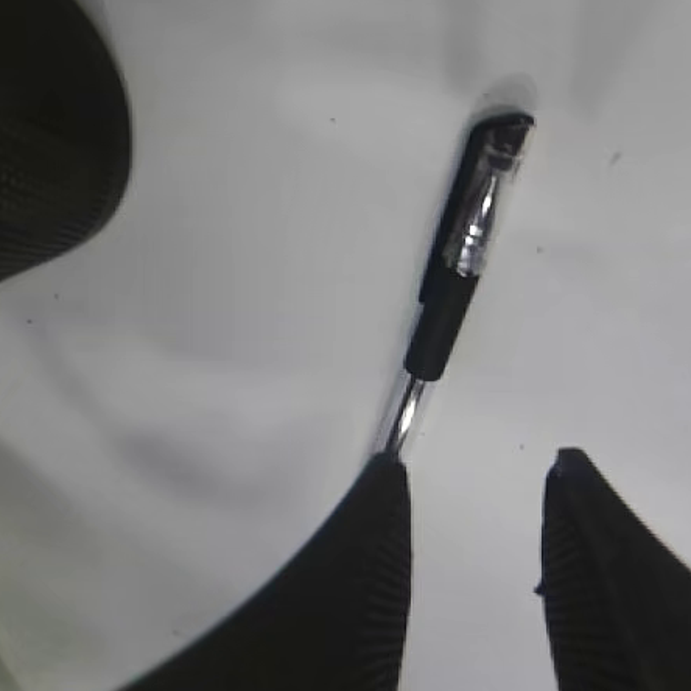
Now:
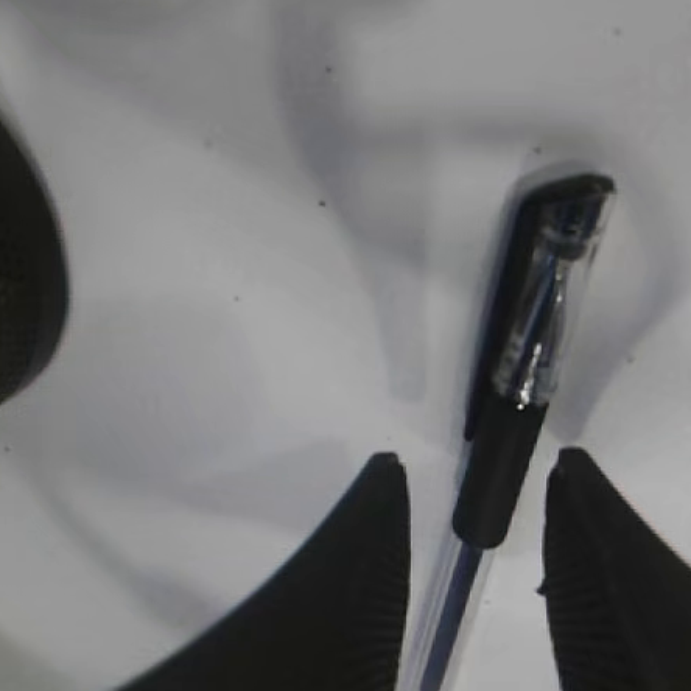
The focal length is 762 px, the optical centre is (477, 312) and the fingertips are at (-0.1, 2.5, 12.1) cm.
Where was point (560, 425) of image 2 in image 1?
[484, 297]
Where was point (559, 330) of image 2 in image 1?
[491, 221]
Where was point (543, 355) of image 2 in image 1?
[481, 237]
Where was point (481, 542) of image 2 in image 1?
[425, 377]
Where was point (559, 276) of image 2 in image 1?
[494, 181]
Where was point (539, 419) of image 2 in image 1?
[472, 285]
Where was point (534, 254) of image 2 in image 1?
[478, 164]
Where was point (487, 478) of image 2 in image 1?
[432, 328]
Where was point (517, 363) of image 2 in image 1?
[460, 243]
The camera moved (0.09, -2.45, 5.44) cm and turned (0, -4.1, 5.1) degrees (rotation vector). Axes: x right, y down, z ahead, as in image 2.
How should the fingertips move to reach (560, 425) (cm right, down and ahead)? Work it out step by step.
Match in image 1: (484, 297)
Lens distortion: small
Corrected for the turn = (484, 297) rotated by (0, 4.1, -5.1) degrees = (537, 294)
Shift in y = 294 - 425 = -131 px
Pixels from centre = 294 - 312 = -18 px
Depth = (focal length * move down - pixels from centre * move ahead) / shift = (762 * (-2.45) - (-18) * 5.44) / (-131) = (-1866.9 - (-97.92)) / (-131) = -1768.98 / (-131) = 13.5 cm
Right of the camera = (x - centre x) * depth / focal length = (560 - 477) * 13.5 / 762 = 1.5 cm
Down from the camera = (y - centre y) * depth / focal length = (425 - 312) * 13.5 / 762 = 2.0 cm
From the fingertips = (right, down, depth) - fingertips = (1.5, 2.0, 13.5) - (-0.1, 2.5, 12.1) = (1.6, -0.5, 1.4) cm
Is that point where the fingertips would close? maybe
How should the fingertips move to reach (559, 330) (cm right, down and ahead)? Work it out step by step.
Match in image 1: (491, 221)
Lens distortion: small
Corrected for the turn = (491, 221) rotated by (0, 4.1, -5.1) degrees = (537, 217)
Shift in y = 217 - 330 = -113 px
Pixels from centre = 217 - 312 = -95 px
Depth = (focal length * move down - pixels from centre * move ahead) / shift = (762 * (-2.45) - (-95) * 5.44) / (-113) = (-1866.9 - (-516.8)) / (-113) = -1350.1 / (-113) = 11.9 cm
Right of the camera = (x - centre x) * depth / focal length = (559 - 477) * 11.9 / 762 = 1.3 cm
Down from the camera = (y - centre y) * depth / focal length = (330 - 312) * 11.9 / 762 = 0.3 cm
From the fingertips = (right, down, depth) - fingertips = (1.3, 0.3, 11.9) - (-0.1, 2.5, 12.1) = (1.4, -2.2, -0.2) cm
Is that point where the fingertips would close? no
